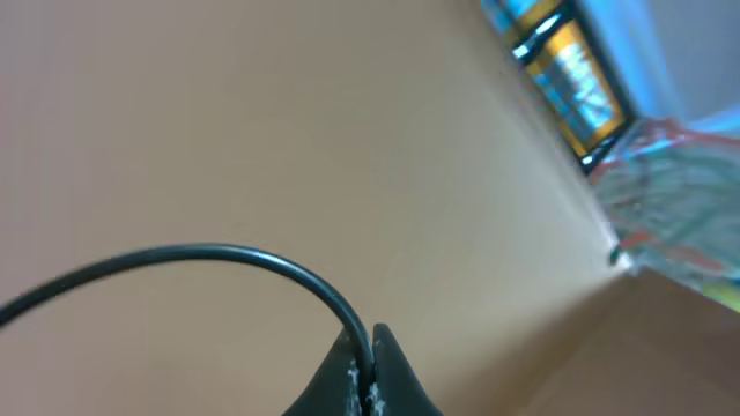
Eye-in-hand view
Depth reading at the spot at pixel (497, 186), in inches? Approximately 21.8 inches.
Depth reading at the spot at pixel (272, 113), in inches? Approximately 15.2 inches.
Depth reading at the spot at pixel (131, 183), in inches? Approximately 14.2 inches.
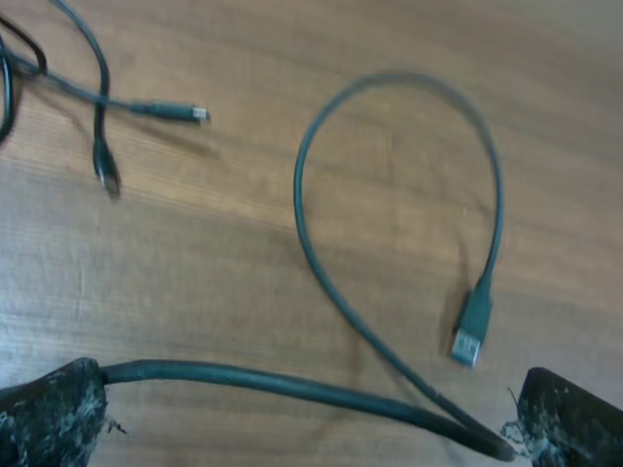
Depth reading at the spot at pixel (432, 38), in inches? Approximately 15.5 inches.
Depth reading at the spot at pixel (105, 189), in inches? Approximately 7.8 inches.
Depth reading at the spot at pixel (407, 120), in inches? Approximately 12.0 inches.
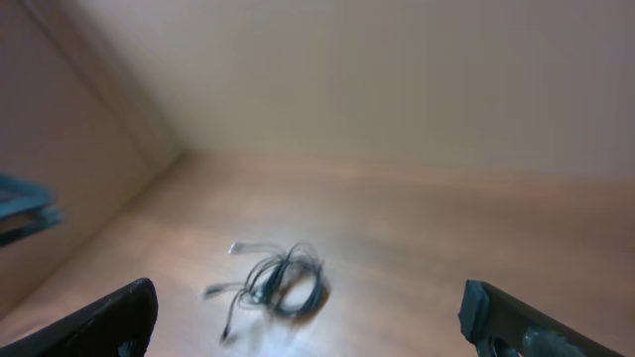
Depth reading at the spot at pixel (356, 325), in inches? Approximately 18.0 inches.
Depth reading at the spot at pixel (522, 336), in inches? Approximately 2.8 inches.
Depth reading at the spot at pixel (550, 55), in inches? Approximately 15.8 inches.
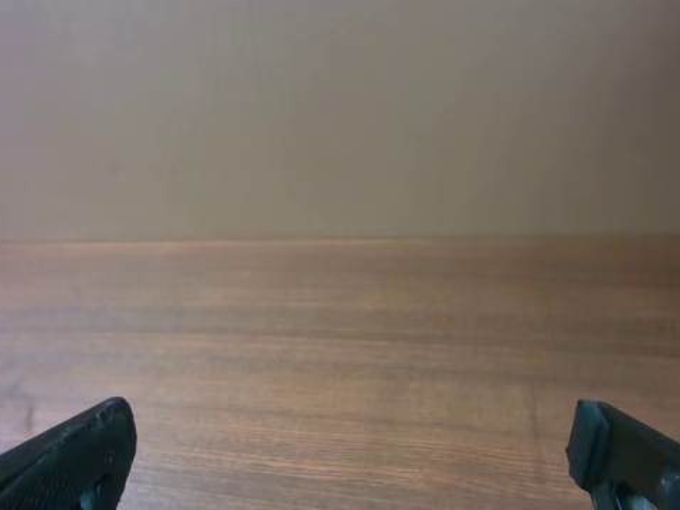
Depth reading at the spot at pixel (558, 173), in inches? Approximately 22.0 inches.
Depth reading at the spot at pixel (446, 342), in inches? Approximately 16.4 inches.
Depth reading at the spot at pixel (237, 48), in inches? Approximately 22.1 inches.
